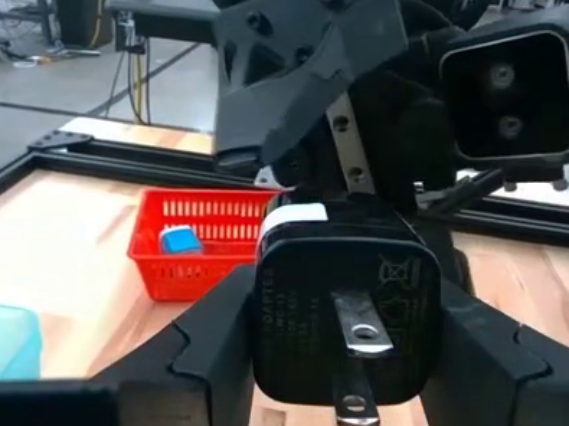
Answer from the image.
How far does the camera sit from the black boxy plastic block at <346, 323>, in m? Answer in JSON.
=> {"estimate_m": 0.078}
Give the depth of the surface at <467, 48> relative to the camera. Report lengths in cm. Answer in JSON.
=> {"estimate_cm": 15.8}
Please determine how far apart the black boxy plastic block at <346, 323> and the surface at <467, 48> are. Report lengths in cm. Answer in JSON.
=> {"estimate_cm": 12.1}
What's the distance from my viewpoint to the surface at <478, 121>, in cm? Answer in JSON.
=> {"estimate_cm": 16.6}
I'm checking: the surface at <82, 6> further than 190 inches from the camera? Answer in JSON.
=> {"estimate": false}
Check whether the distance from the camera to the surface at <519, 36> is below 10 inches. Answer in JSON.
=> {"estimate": true}
